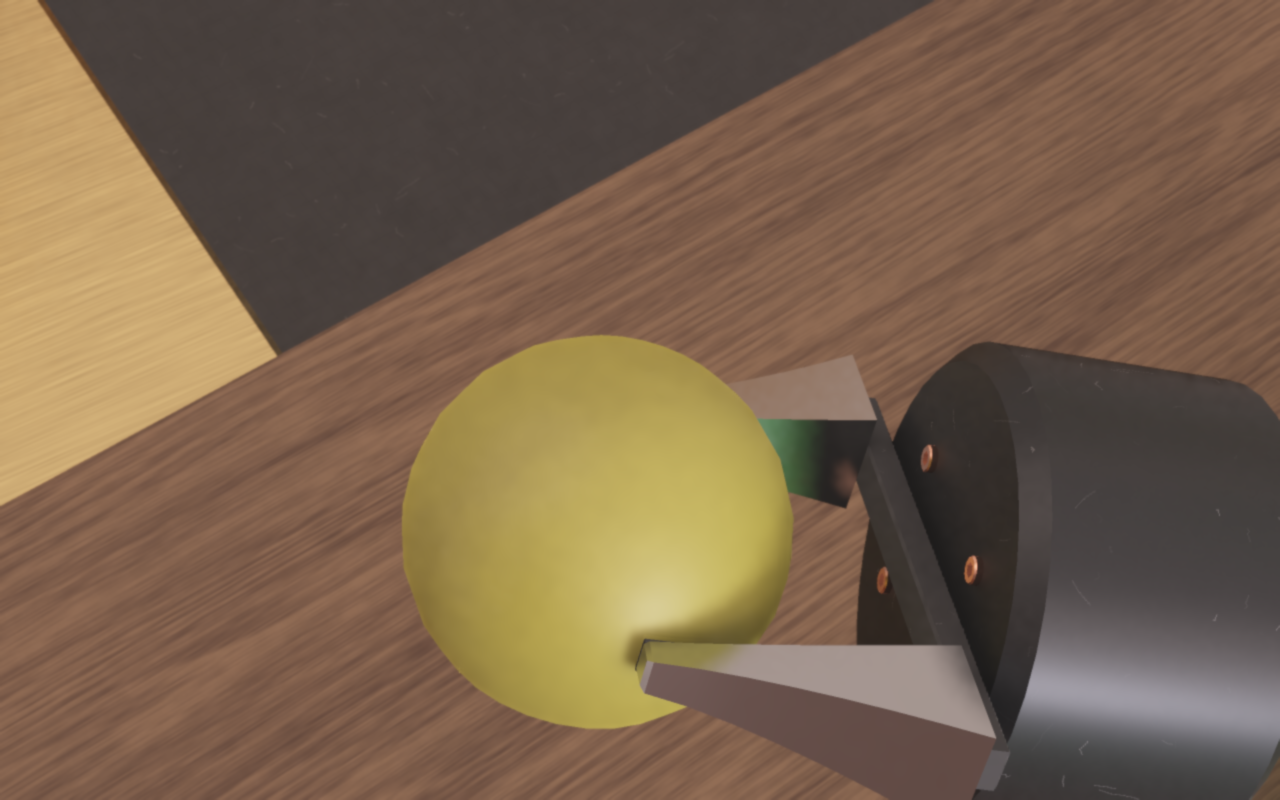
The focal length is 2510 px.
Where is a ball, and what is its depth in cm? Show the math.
Position in the image: (593, 525)
Edge pixels: (449, 659), (741, 399)
Size in the image = √((741 - 449)² + (659 - 399)²) = 391 px
Real size ≈ 6.5 cm
Depth = focal length · real size / size in the image = 2510 · 6.5 / 391 = 41.7 cm
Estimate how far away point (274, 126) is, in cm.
191.6
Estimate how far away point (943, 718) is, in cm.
39.2
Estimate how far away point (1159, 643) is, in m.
0.408
